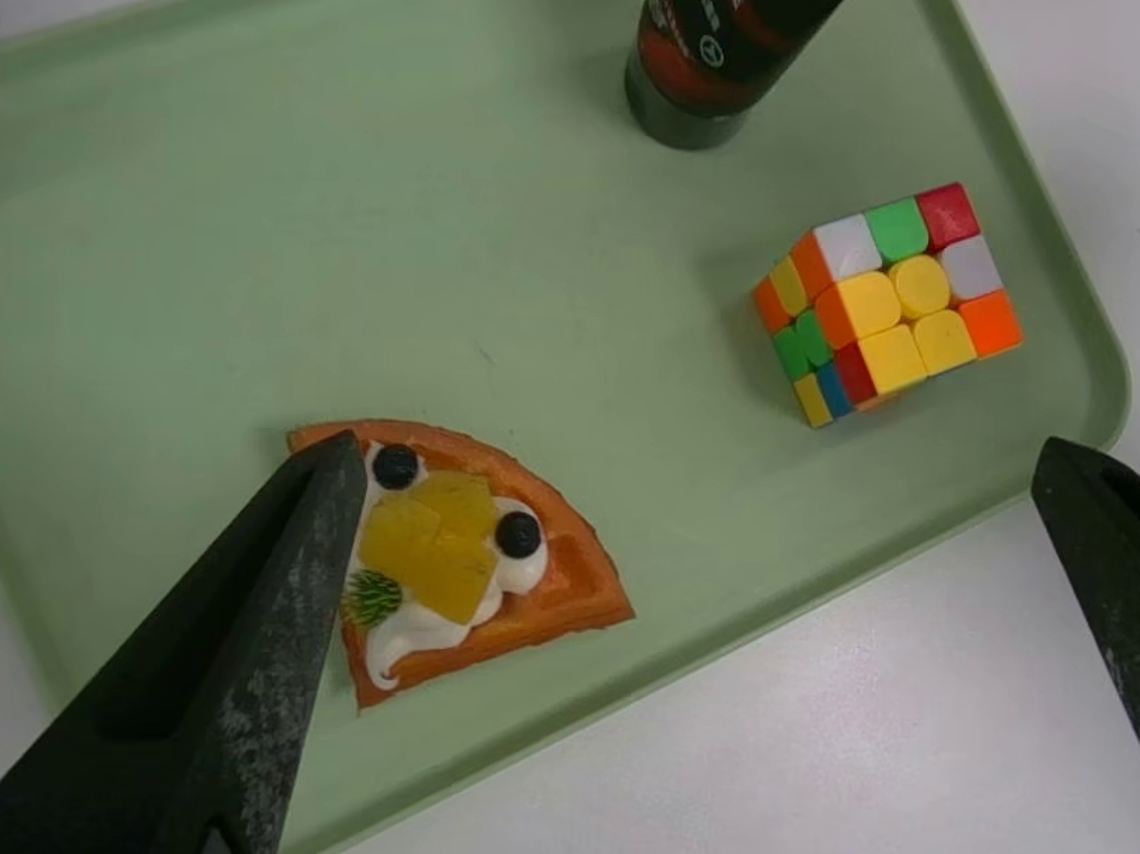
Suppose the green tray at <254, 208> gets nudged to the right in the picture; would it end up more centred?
yes
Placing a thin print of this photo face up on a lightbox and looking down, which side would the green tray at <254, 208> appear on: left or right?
left
